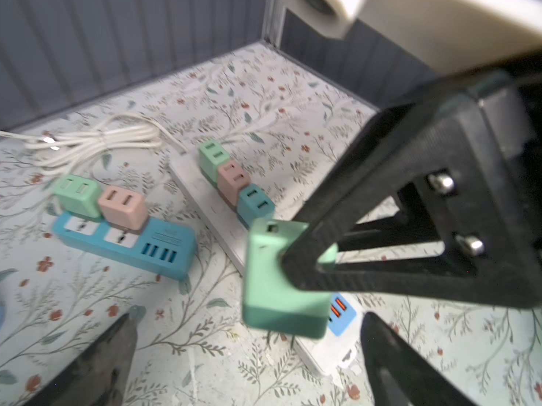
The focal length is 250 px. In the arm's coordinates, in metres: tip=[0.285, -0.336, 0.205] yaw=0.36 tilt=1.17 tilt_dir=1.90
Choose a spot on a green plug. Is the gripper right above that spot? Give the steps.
Green plug: at (282, 309)
Spot straight below the gripper: (230, 379)
Gap right in the image ≈ 0.018 m
Gap up in the image ≈ 0.011 m
Image right, in the arm's axes = (cos(yaw), sin(yaw)) = (cos(0.36), sin(0.36)) = (0.936, 0.352)
Image up, in the arm's axes = (-sin(yaw), cos(yaw)) = (-0.352, 0.936)
Move = gap right × image right + gap up × image up = 0.018 × (0.936, 0.352) + 0.011 × (-0.352, 0.936) = (0.013, 0.017) m
New position = tip + move = (0.285, -0.336) + (0.013, 0.017) = (0.298, -0.319) m
Length of the move = √(0.013² + 0.017²) = 0.021 m
Lined up (within 0.02 m)? 0.021 ≥ 0.02, so no
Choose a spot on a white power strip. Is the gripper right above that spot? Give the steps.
White power strip: at (329, 353)
Spot straight below the gripper: (230, 379)
Gap right in the image ≈ 0.091 m
Gap up in the image ≈ 0.017 m
Image right, in the arm's axes = (cos(yaw), sin(yaw)) = (cos(0.36), sin(0.36)) = (0.936, 0.352)
Image up, in the arm's axes = (-sin(yaw), cos(yaw)) = (-0.352, 0.936)
Move = gap right × image right + gap up × image up = 0.091 × (0.936, 0.352) + 0.017 × (-0.352, 0.936) = (0.079, 0.048) m
New position = tip + move = (0.285, -0.336) + (0.079, 0.048) = (0.364, -0.288) m
Length of the move = √(0.079² + 0.048²) = 0.092 m
Lined up (within 0.02 m)? 0.092 ≥ 0.02, so no
